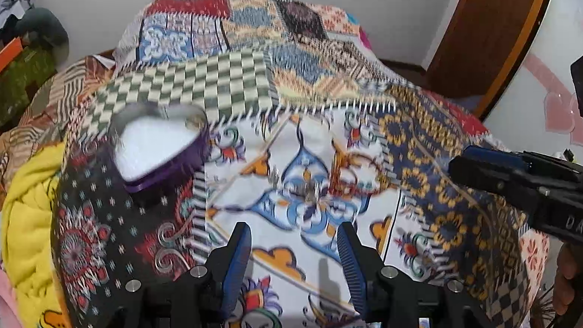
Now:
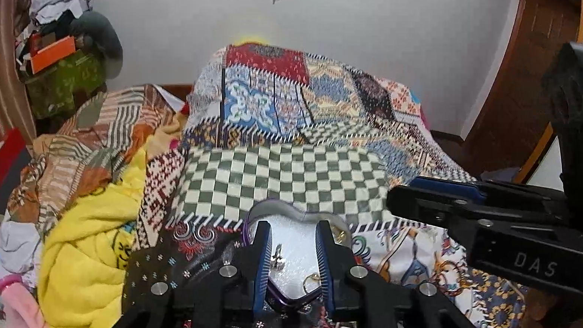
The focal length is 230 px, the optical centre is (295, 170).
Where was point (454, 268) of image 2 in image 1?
[369, 164]
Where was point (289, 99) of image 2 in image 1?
[207, 33]
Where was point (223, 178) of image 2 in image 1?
[111, 100]
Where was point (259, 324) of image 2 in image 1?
[120, 220]
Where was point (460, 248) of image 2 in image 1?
[378, 141]
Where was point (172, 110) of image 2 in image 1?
[110, 71]
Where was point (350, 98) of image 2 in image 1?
[273, 22]
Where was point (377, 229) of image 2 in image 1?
[251, 117]
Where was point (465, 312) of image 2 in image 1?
[383, 218]
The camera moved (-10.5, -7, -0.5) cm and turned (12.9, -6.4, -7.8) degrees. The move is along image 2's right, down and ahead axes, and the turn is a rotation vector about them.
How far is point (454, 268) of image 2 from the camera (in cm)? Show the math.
In image 1: (369, 164)
Lens distortion: too large to triangulate
Estimated depth ≈ 22.5 cm
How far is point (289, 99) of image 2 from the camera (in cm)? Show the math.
In image 1: (207, 33)
Lens distortion: too large to triangulate
Estimated depth ≈ 54.8 cm
